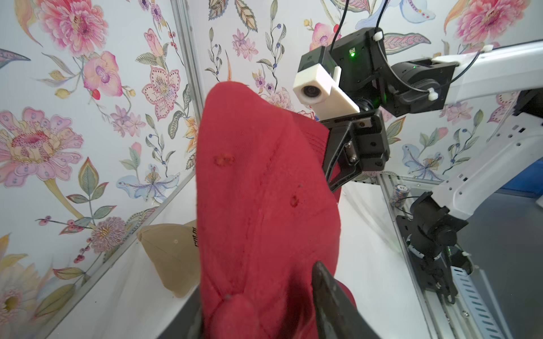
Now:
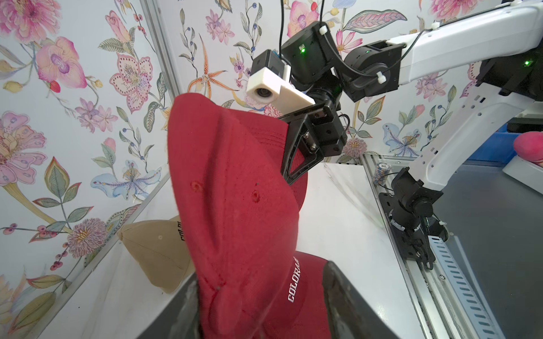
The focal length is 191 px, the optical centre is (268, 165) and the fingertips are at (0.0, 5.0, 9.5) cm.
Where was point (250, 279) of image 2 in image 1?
[272, 294]
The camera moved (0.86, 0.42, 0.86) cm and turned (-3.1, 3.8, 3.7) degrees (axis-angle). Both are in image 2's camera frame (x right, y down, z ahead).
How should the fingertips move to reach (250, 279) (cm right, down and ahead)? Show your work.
Same point in image 1: (272, 294)
Lens distortion: small
With the camera's turn undone = (272, 294) rotated by (3.1, -3.8, -3.7) degrees = (267, 279)
Disparity in x = 267 - 250 = 17 px
Pixels from centre = 267 - 268 = -1 px
Depth = (focal length * move right - pixels from centre * move ahead) / disparity = (191 * 0.86 - (-1) * 0.86) / 17 = (164.26 - (-0.86)) / 17 = 165.12 / 17 = 9.7 cm
Right of the camera: about -0.9 cm
Down from the camera: about 5.5 cm
From the fingertips = (right, down, depth) - fingertips = (-0.9, 5.5, 9.7) - (0.0, 5.0, 9.5) = (-0.9, 0.5, 0.2) cm
Between the fingers? yes
